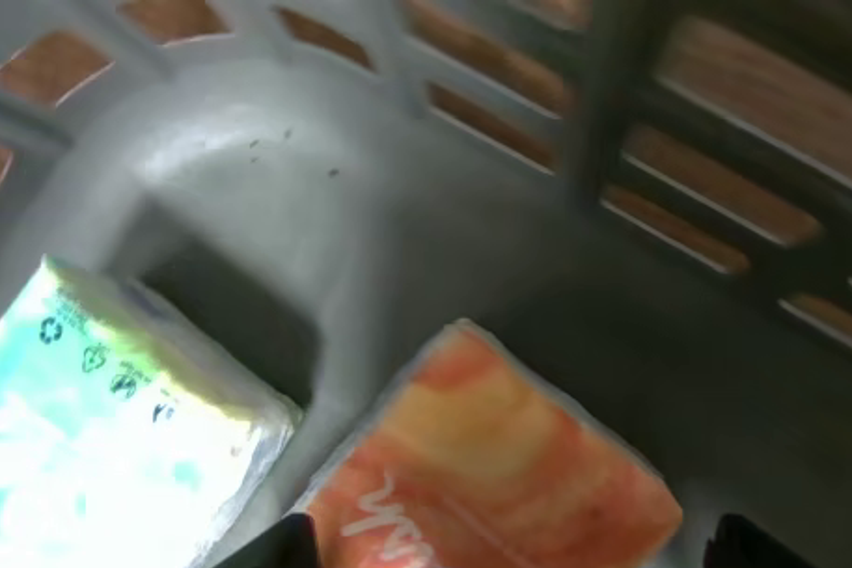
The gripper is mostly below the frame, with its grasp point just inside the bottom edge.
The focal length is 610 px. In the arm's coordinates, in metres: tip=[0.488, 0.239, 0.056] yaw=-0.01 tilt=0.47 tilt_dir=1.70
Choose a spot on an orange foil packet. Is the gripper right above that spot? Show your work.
Orange foil packet: pixel (504, 494)
Going straight down, the gripper lands at: (503, 546)
Error right in the picture ≈ 0.000 m
Error up in the picture ≈ 0.008 m
Picture right, in the arm's axes = (cos(yaw), sin(yaw)) = (cos(-0.01), sin(-0.01)) = (1.000, -0.010)
Picture up, in the arm's axes = (-sin(yaw), cos(yaw)) = (0.010, 1.000)
Move = error right × picture right + error up × picture up = 0.000 × (1.000, -0.010) + 0.008 × (0.010, 1.000) = (0.000, 0.008) m
Goal = tip + move = (0.488, 0.239) + (0.000, 0.008) = (0.488, 0.247) m
Length of the move = √(0.000² + 0.008²) = 0.008 m
Lined up (within 0.02 m)? 0.008 < 0.02, so yes
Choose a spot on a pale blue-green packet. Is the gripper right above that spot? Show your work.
Pale blue-green packet: pixel (84, 438)
Going straight down, the gripper lands at: (503, 546)
Error right in the picture ≈ -0.072 m
Error up in the picture ≈ 0.014 m
Picture right, in the arm's axes = (cos(yaw), sin(yaw)) = (cos(-0.01), sin(-0.01)) = (1.000, -0.010)
Picture up, in the arm's axes = (-sin(yaw), cos(yaw)) = (0.010, 1.000)
Move = error right × picture right + error up × picture up = -0.072 × (1.000, -0.010) + 0.014 × (0.010, 1.000) = (-0.072, 0.015) m
Goal = tip + move = (0.488, 0.239) + (-0.072, 0.015) = (0.416, 0.254) m
Length of the move = √((-0.072)² + 0.015²) = 0.074 m
Lined up (within 0.02 m)? 0.074 ≥ 0.02, so no
